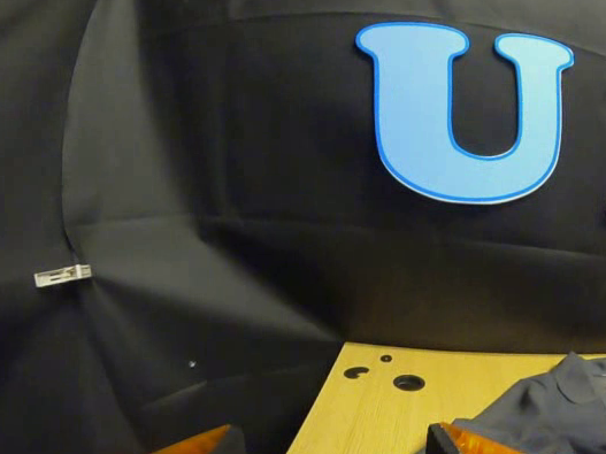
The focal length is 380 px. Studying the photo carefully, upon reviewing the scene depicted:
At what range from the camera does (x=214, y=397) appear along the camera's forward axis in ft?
1.974

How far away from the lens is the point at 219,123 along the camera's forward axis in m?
0.548

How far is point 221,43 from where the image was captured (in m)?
0.506

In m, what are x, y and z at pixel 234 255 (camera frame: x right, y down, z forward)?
(-0.119, 0.054, 0.622)

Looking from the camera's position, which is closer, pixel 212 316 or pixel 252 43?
pixel 252 43

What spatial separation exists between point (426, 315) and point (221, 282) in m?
0.359

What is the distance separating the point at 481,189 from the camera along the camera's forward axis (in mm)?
483

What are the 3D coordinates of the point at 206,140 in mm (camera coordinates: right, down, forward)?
(-154, -158, 561)

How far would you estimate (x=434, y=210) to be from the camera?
52.0 cm

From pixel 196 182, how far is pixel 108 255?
0.196 m

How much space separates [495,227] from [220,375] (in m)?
0.553

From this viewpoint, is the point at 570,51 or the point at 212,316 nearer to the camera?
the point at 570,51

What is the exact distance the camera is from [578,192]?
17.52 inches

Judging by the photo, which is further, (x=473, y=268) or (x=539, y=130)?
(x=473, y=268)

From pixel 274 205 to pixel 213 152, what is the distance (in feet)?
0.455

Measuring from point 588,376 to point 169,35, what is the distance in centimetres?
96.5

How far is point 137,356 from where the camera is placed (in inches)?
21.37

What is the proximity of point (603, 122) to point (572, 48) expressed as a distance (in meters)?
0.138

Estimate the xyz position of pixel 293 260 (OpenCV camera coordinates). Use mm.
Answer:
(-16, 62, 604)

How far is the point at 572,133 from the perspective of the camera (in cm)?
42.3

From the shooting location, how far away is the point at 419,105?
470 millimetres
